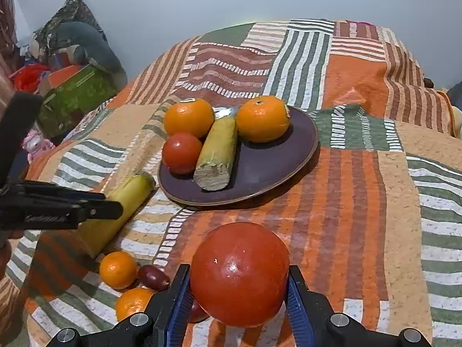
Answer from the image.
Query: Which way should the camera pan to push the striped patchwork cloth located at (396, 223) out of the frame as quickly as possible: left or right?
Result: left
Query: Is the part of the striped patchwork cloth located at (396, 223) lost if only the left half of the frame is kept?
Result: yes
